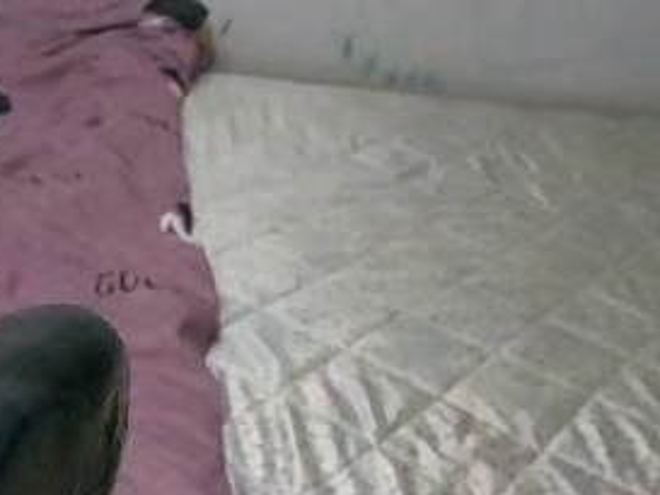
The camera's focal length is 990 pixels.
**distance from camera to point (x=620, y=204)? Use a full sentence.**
Looking through the camera, point (x=620, y=204) is about 1251 millimeters away.

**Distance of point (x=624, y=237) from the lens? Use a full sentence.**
Seen from the camera, point (x=624, y=237) lies at a depth of 1160 millimeters.

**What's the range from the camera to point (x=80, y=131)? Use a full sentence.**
Relative to the camera, point (x=80, y=131) sits at a depth of 1124 millimeters.

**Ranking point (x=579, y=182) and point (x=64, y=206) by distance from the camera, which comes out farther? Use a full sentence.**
Between point (x=579, y=182) and point (x=64, y=206), the object deeper in the scene is point (x=579, y=182).

